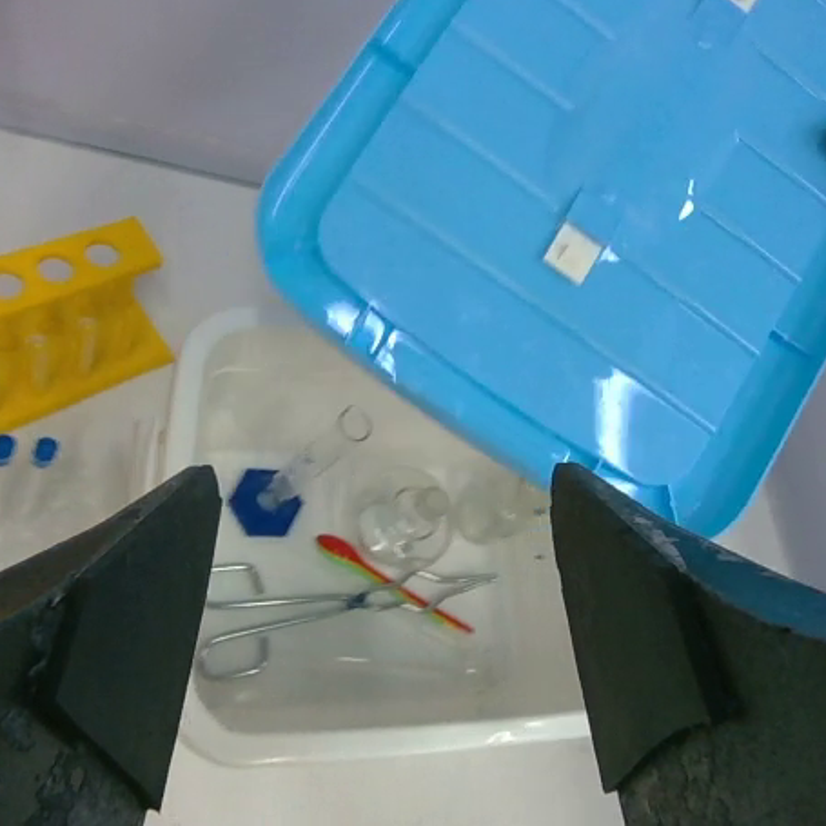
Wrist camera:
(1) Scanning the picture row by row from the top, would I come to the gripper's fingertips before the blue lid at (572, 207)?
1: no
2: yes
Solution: 1: no
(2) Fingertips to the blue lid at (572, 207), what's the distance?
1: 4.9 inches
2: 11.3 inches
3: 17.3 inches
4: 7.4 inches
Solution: 4: 7.4 inches
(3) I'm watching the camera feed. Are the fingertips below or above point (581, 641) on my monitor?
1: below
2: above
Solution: 2: above
